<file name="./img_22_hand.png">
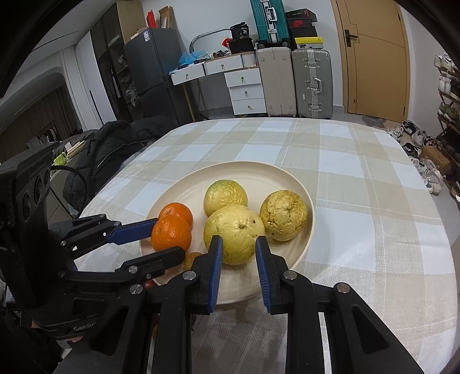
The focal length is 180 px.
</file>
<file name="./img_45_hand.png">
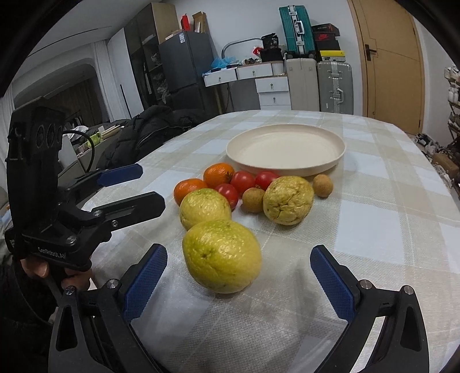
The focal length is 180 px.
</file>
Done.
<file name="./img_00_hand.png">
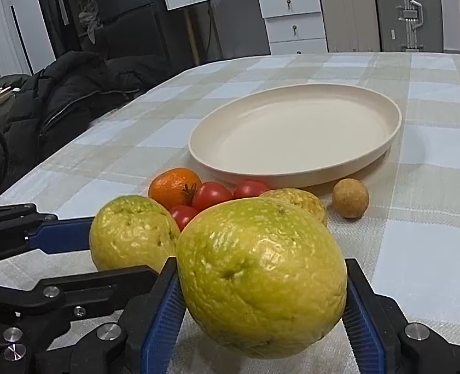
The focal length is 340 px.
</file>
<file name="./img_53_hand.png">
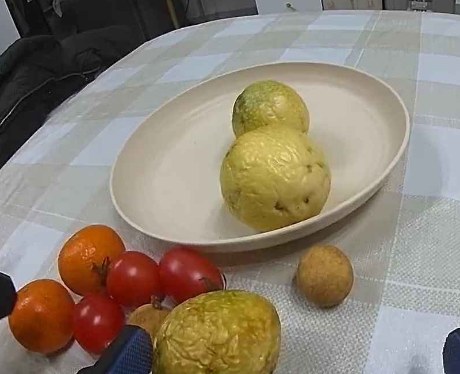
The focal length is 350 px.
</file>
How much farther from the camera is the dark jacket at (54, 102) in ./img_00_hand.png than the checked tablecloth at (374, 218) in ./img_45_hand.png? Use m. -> 0.670 meters.
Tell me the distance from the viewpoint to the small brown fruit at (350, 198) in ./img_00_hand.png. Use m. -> 0.209 meters.
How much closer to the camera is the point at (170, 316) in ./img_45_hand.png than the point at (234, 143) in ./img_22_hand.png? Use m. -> 0.274 meters.
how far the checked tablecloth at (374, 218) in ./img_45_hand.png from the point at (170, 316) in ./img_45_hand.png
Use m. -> 0.223 meters.
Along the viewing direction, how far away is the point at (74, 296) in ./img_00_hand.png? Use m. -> 0.123 meters.
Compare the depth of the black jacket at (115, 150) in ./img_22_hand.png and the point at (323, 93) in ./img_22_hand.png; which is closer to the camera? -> The black jacket at (115, 150) in ./img_22_hand.png.
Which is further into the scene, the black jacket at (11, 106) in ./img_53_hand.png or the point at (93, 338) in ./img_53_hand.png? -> The black jacket at (11, 106) in ./img_53_hand.png.
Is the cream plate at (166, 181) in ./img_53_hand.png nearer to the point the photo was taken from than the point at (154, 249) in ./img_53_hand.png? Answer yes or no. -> No.
